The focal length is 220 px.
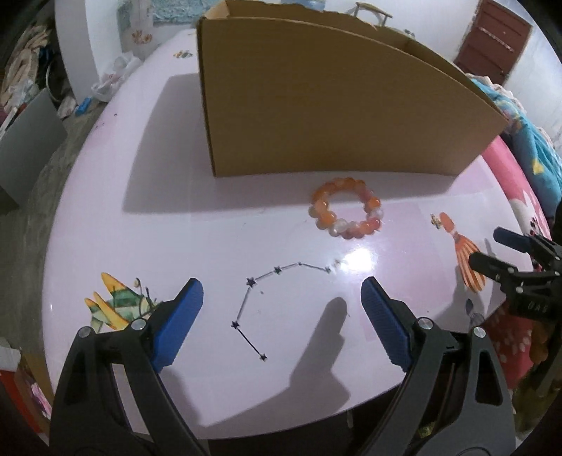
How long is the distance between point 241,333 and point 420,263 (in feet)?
0.468

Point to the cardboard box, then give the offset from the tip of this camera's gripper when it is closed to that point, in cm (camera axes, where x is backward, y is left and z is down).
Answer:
[333,105], offset (2.1, -3.0, -10.3)

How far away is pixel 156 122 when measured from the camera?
0.570ft

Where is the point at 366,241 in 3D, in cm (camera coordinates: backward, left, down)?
(-14.8, -6.1, 1.3)

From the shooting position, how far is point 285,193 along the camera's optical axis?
15.6cm

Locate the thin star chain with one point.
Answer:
[251, 282]

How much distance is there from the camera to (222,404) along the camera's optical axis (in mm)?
86

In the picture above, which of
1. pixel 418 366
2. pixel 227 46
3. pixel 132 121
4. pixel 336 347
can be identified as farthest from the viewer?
pixel 132 121

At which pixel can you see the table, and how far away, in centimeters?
(140, 245), 12.0 centimeters

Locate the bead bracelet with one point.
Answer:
(345,208)

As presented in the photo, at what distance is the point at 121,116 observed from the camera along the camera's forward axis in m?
0.174

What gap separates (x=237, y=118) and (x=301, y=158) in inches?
2.28

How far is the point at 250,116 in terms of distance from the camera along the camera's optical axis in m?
0.110

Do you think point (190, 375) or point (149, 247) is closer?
point (190, 375)

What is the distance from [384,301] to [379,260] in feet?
0.207

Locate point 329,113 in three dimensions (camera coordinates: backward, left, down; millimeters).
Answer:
(-115, -28, -66)

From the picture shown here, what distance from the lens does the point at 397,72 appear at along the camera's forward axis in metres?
0.086

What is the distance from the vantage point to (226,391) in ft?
0.299

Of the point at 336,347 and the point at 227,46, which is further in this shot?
the point at 336,347

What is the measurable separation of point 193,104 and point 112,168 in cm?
10.9

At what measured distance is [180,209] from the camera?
0.450ft
